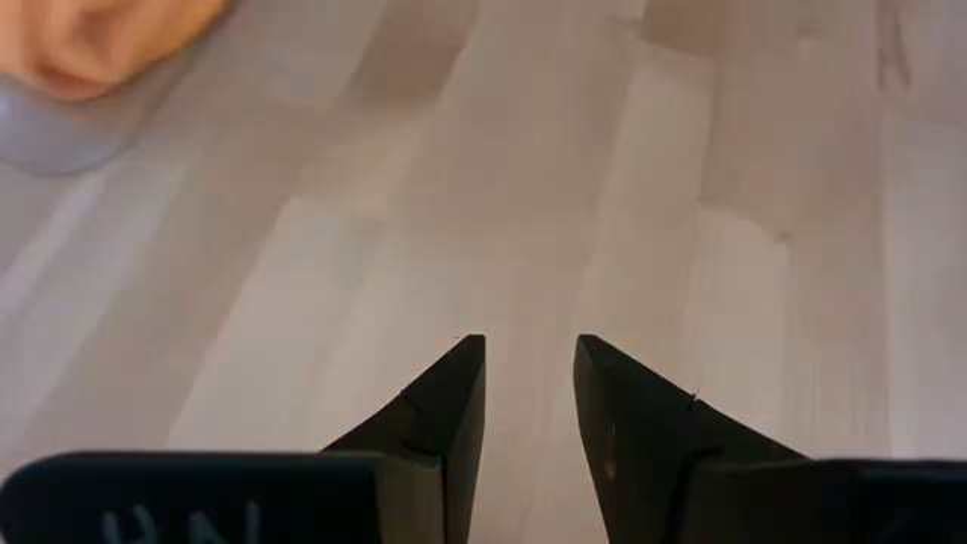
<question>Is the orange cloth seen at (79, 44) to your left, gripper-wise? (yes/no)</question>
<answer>yes</answer>
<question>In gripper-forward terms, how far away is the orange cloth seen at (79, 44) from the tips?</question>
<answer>approx. 141 millimetres</answer>
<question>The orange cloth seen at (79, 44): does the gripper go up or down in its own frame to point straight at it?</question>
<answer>up</answer>
